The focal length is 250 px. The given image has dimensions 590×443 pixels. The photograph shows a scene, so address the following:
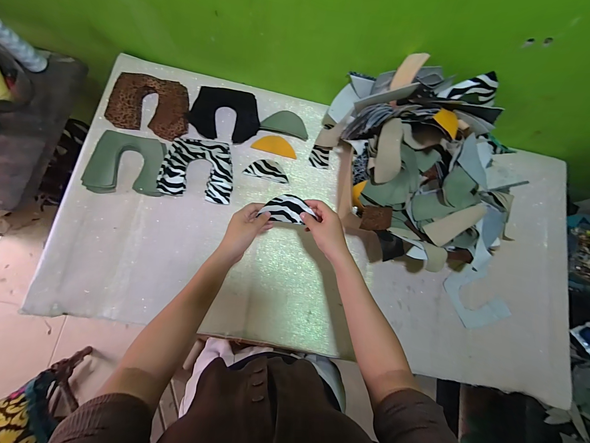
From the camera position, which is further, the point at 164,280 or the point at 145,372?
the point at 164,280

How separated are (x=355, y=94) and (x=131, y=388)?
2.147 ft

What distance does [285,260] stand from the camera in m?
0.581

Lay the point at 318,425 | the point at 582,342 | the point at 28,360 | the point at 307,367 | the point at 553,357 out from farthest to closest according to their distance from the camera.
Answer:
the point at 28,360 > the point at 582,342 > the point at 553,357 > the point at 307,367 > the point at 318,425

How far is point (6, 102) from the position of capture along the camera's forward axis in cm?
53.3

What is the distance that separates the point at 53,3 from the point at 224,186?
1.711 ft

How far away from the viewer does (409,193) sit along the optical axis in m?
0.527

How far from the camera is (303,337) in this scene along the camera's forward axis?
1.796 feet

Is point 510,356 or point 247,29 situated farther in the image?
point 510,356

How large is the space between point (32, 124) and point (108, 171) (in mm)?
204

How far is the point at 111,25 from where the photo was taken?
55.4cm

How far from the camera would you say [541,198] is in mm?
649

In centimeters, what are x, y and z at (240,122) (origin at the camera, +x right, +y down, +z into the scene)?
(-13.2, -23.8, 60.7)

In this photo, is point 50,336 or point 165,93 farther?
point 50,336

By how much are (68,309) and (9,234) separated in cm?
106.2

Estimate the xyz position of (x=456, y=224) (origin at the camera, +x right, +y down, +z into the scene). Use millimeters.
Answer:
(317, 7, 497)

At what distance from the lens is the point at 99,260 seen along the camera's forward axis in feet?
1.762

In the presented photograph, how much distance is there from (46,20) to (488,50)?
37.15 inches

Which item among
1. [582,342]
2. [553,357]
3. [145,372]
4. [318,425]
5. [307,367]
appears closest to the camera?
[318,425]

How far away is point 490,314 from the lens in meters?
0.596

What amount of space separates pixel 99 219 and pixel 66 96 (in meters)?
0.320

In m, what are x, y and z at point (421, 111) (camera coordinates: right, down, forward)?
(0.232, -0.201, 0.463)

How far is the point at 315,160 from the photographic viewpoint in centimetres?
62.6
